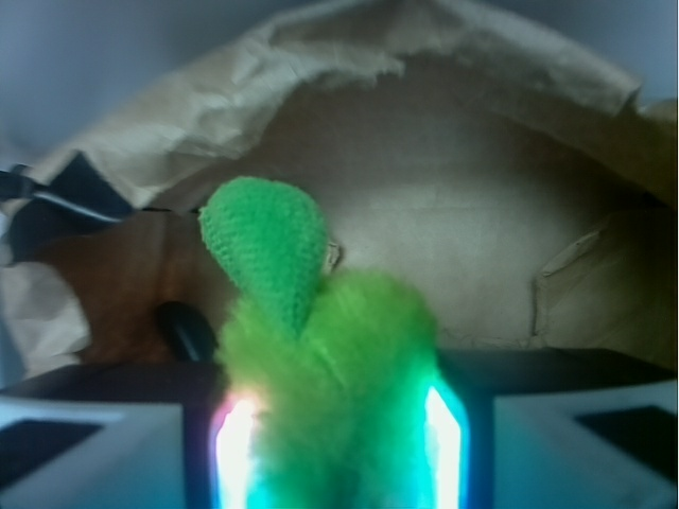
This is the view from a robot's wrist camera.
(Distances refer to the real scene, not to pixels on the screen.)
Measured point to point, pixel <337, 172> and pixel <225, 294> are 9.5 cm apart.
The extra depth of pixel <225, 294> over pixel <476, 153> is 5.0 cm.
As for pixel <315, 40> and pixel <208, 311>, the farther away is pixel <208, 311>.
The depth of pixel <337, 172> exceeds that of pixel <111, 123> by 7.7 cm.
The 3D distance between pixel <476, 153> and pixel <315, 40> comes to 9.4 cm.
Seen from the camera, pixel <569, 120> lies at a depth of 9.3 cm.
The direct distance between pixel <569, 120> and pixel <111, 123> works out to 13.0 cm.
